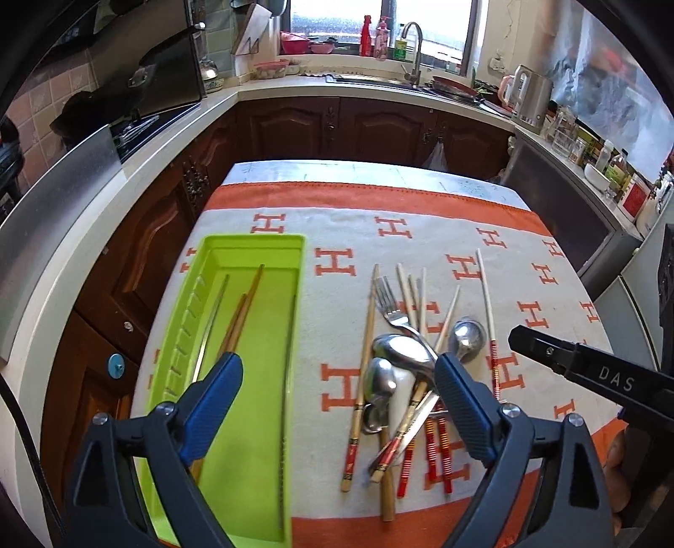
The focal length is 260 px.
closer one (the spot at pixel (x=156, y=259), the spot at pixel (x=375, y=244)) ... The spot at pixel (x=375, y=244)
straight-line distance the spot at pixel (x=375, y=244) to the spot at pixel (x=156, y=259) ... 383 mm
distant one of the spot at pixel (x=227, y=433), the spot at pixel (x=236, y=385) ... The spot at pixel (x=227, y=433)
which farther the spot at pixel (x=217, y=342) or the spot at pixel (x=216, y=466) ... The spot at pixel (x=217, y=342)
